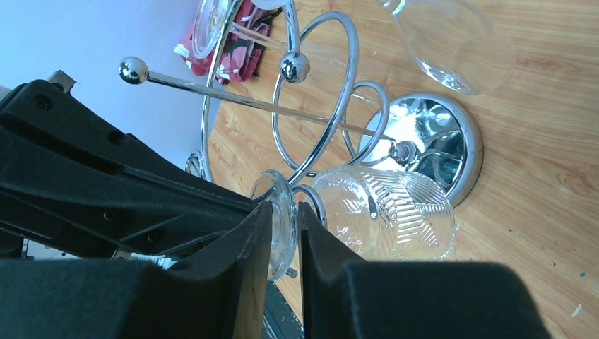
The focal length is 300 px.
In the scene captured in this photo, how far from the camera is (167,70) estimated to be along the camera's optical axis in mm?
732

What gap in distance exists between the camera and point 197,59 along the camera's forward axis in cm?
69.6

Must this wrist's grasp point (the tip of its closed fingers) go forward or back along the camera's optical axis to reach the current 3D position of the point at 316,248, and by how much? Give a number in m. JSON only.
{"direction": "back", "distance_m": 0.063}

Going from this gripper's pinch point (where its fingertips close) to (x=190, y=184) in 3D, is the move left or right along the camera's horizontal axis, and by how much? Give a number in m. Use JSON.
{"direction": "left", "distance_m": 0.047}

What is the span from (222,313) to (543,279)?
1.003 feet

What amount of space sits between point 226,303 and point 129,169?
4.46 inches

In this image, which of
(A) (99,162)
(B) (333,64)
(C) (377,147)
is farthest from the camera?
(B) (333,64)

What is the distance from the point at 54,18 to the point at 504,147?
2.548 ft

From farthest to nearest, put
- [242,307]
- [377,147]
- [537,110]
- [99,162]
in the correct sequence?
[377,147]
[537,110]
[99,162]
[242,307]

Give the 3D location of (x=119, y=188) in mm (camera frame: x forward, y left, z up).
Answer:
(142, 83, -10)

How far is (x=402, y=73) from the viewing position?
381mm

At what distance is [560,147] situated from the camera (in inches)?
10.06

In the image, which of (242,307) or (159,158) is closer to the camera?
(242,307)

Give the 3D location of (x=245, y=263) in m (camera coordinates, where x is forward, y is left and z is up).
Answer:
(0.077, 0.013, -0.025)

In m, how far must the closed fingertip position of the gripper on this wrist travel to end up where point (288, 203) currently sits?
0.008

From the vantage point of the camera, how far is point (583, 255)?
238mm

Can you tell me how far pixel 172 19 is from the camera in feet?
2.25

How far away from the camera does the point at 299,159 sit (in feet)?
1.70

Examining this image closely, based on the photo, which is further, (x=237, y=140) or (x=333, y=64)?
(x=237, y=140)

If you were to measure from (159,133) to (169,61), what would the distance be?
7.41 inches

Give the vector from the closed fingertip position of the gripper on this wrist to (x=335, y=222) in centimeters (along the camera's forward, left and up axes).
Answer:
(2.3, -2.8, -1.2)

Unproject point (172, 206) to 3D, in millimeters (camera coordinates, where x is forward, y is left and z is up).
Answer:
(147, 60, -19)

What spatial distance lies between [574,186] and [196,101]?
771 mm

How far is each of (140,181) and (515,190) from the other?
0.31m

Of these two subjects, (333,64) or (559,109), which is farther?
(333,64)

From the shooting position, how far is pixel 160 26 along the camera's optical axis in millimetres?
681

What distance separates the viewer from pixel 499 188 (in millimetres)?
287
